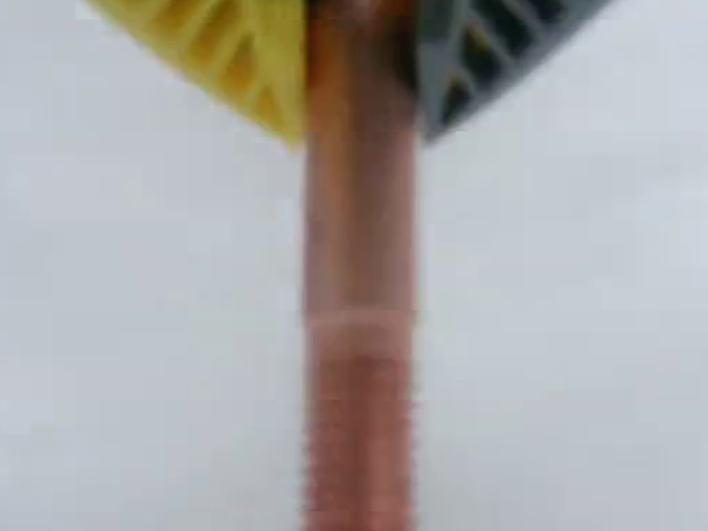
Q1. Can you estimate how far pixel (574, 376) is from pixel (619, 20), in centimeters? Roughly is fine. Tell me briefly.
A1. approx 11 cm

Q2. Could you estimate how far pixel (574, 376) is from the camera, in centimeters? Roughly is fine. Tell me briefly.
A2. Pixel (574, 376) sits about 20 cm away.

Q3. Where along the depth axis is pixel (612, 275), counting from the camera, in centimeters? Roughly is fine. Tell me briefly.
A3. Roughly 19 cm.

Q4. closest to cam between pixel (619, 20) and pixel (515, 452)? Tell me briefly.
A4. It's pixel (619, 20).

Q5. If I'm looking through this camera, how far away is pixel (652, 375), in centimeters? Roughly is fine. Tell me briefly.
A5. 20 cm, roughly.

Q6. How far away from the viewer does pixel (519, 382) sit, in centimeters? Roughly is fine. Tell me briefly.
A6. It's about 21 cm away.

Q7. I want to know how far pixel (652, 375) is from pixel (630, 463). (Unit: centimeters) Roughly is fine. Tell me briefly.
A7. Looks like 3 cm.

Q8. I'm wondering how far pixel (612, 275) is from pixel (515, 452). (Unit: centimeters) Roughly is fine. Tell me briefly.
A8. It comes to 7 cm.

